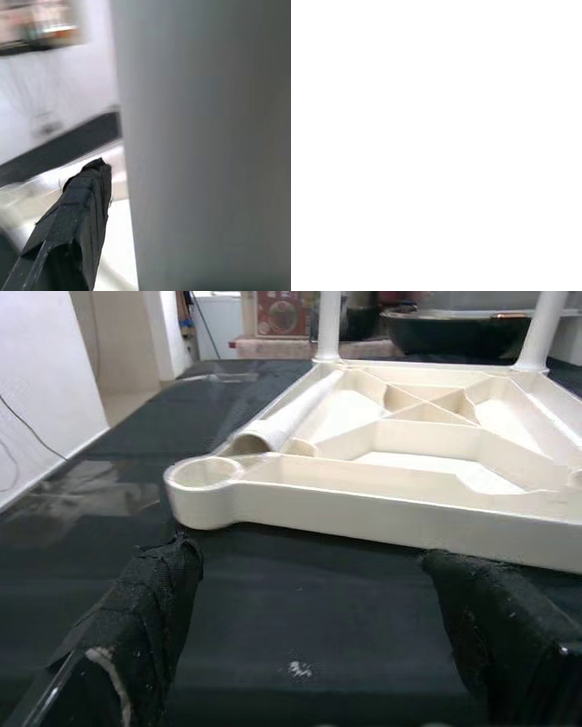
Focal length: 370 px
Question: Let me know the depth of point <459, 438>.
Answer: About 34.3 centimeters.

Question: Which lies at the greater depth: the empty corner socket at <202, 473> or point <158, 667>?
Answer: The empty corner socket at <202, 473>.

Question: How far does point <184, 492> lie from the point of view of this shot?
Answer: About 25.1 centimeters.

